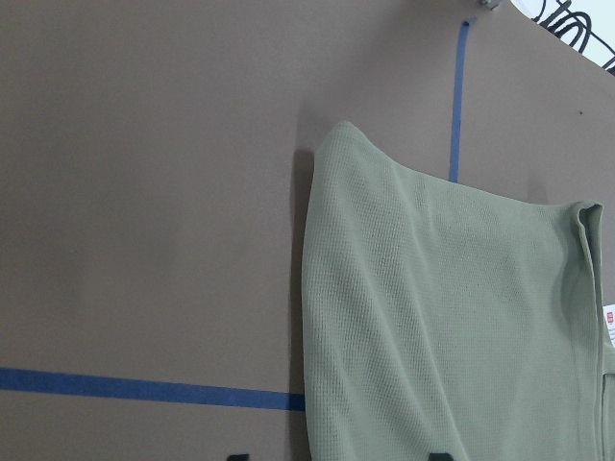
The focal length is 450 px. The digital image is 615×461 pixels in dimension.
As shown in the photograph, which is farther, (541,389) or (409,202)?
(541,389)

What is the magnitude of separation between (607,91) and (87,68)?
562 millimetres

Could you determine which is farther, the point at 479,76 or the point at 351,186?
the point at 479,76

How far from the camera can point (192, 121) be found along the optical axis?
0.275m

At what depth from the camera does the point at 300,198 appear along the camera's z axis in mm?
304

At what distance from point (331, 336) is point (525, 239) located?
0.737 feet

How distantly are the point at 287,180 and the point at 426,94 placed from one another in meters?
0.160

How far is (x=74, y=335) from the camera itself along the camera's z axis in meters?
0.226

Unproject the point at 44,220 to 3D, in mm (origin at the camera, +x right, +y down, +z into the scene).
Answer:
(-135, -7, 228)

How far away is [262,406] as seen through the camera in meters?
0.267

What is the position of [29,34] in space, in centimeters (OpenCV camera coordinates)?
(-15.0, -10.7, 23.9)

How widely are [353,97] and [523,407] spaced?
28.8 cm

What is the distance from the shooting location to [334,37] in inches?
13.43

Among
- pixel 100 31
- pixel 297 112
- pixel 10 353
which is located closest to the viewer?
pixel 10 353

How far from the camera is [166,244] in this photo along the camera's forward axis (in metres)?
0.256

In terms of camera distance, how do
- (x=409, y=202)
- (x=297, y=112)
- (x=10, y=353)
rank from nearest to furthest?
(x=10, y=353)
(x=297, y=112)
(x=409, y=202)

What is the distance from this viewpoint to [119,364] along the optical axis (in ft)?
0.769

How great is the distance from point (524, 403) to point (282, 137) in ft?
0.960

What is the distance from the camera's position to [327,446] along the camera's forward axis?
0.277 metres

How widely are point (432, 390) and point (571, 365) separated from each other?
0.544 feet

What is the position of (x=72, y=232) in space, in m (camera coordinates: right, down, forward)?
(-0.123, 0.000, 0.234)

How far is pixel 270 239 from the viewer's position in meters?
0.288

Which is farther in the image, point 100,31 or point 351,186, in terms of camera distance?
point 351,186
